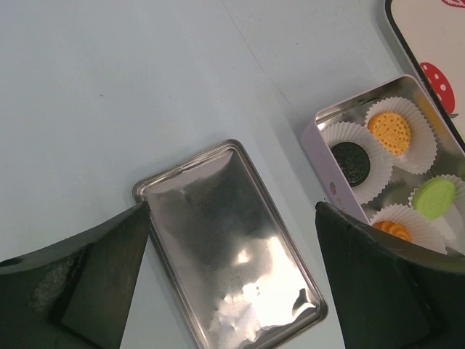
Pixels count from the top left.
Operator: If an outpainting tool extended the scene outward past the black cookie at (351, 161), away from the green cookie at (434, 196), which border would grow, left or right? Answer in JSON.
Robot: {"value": "left"}
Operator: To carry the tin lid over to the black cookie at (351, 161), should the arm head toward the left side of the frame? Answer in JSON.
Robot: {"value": "no"}
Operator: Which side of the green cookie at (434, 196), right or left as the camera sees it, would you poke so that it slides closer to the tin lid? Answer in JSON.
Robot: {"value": "right"}
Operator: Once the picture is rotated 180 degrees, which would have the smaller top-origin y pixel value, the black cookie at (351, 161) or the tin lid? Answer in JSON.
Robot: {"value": "the tin lid"}
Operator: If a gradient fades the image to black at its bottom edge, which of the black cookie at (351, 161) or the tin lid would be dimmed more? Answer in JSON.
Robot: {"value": "the tin lid"}
